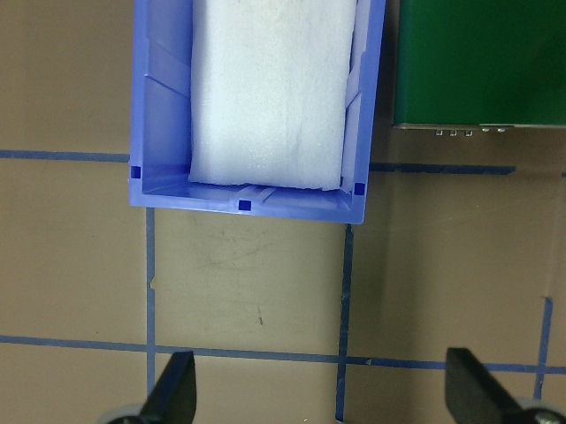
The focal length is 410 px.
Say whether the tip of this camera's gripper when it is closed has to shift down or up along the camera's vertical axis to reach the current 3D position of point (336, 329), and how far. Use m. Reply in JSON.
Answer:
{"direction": "down", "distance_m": 0.084}

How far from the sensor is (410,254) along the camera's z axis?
48.5cm

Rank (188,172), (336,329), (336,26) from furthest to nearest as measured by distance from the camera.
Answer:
(336,329) > (188,172) > (336,26)

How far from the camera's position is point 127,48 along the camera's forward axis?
1.545 feet

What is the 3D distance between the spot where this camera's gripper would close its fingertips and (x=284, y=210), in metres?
0.193

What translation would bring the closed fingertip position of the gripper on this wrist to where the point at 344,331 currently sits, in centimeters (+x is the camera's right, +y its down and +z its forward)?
(6.0, 8.7, 34.0)

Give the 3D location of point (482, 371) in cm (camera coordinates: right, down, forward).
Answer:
(6.1, 4.9, 12.6)

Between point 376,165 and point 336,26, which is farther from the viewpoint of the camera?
point 376,165

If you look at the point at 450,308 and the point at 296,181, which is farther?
the point at 450,308

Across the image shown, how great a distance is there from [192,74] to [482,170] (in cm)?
34.1

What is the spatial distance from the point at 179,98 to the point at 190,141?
0.053 metres

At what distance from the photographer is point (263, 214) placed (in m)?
0.344

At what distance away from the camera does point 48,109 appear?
1.591 ft

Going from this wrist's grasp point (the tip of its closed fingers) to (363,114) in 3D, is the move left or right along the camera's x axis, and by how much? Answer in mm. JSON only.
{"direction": "right", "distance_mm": 51}

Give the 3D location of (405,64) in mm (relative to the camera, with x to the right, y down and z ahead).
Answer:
(115, -143, 393)

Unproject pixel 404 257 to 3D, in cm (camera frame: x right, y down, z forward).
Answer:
(14.1, 5.2, 48.5)

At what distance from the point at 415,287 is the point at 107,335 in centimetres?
38.6

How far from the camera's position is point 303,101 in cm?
43.8

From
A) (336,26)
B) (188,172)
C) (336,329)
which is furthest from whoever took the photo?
(336,329)

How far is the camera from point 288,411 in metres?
0.517

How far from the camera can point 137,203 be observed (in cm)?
35.0

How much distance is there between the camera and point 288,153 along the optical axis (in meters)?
0.446

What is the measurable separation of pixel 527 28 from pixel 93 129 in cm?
47.1

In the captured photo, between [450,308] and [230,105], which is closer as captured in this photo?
[230,105]

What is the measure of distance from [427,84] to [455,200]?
149 mm

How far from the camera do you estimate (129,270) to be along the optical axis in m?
0.505

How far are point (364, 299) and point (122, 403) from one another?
0.339 metres
